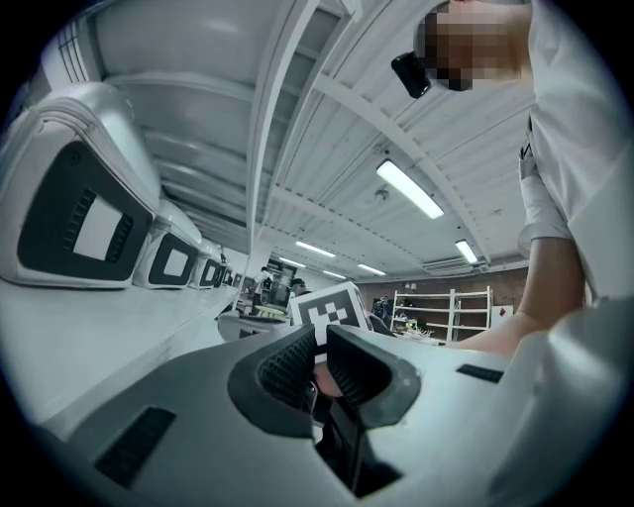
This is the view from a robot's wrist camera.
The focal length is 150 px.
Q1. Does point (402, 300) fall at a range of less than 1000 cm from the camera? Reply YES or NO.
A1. YES.

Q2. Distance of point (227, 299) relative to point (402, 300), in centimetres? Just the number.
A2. 537.5

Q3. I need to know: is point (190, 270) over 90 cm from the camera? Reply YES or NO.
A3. NO.

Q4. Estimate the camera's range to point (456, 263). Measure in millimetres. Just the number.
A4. 3377

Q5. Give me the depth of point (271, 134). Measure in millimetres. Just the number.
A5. 649

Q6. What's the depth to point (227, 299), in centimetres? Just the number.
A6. 70.9

